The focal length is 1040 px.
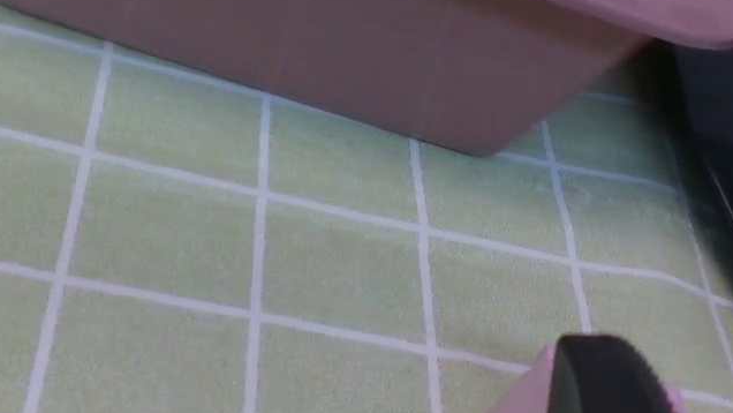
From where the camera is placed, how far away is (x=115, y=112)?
0.933 feet

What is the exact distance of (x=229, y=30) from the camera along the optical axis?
28.4 centimetres

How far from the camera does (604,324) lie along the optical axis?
29.9 centimetres

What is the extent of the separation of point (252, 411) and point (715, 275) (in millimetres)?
162

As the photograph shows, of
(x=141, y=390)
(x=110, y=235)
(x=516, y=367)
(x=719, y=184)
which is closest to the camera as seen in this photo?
(x=141, y=390)

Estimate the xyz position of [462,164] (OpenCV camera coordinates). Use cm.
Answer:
(3.0, -1.3, 32.2)

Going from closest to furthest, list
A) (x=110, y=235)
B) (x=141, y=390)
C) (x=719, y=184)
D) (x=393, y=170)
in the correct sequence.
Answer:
1. (x=141, y=390)
2. (x=110, y=235)
3. (x=393, y=170)
4. (x=719, y=184)

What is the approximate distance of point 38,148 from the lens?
0.267 metres

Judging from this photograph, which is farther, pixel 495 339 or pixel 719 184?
pixel 719 184

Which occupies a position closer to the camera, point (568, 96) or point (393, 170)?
point (568, 96)

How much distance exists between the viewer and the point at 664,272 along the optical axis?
1.058 ft

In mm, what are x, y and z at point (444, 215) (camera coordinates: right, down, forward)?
(23, 2, 305)

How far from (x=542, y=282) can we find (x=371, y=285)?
54mm

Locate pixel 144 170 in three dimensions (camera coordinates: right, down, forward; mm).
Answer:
(-59, -10, 275)

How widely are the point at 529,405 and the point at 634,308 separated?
7.4 centimetres

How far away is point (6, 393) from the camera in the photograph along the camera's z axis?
0.729 ft

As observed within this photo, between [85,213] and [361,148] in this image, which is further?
[361,148]

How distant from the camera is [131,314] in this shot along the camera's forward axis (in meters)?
0.246

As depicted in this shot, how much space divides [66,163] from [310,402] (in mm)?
88

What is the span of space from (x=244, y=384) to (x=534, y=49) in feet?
0.368

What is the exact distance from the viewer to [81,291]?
0.803 feet

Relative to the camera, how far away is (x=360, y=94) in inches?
11.88

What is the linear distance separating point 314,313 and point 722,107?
0.188m
